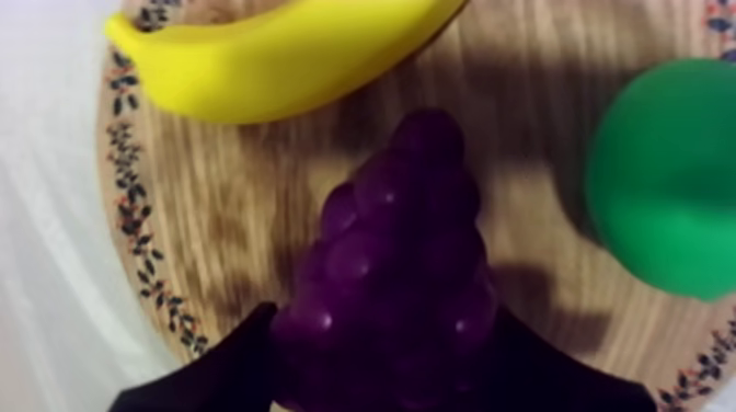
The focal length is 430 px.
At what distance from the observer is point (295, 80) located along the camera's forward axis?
0.123 meters

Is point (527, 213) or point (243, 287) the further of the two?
point (243, 287)

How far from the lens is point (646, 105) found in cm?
8.8

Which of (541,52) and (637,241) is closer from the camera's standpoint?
(637,241)

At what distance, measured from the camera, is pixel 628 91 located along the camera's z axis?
97 millimetres

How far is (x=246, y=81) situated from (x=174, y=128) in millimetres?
69

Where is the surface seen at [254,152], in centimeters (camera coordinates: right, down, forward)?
(-4.7, -2.4, 17.2)

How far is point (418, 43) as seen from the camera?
121 millimetres

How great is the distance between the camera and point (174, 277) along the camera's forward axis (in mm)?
205

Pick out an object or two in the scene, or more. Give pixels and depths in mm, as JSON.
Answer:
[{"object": "round wooden board", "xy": [219, 208], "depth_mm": 187}, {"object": "banana", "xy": [274, 56], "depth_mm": 121}, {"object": "green pear", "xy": [668, 186], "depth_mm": 83}]

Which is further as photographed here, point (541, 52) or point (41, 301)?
point (41, 301)

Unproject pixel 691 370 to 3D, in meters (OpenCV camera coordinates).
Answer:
(0.157, 0.078, 0.150)

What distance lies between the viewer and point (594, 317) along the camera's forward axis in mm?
159

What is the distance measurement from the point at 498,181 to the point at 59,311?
348 mm

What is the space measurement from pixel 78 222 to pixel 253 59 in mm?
195

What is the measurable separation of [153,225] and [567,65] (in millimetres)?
199

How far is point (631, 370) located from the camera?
0.530 ft

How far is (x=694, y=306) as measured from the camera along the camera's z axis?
0.466 feet
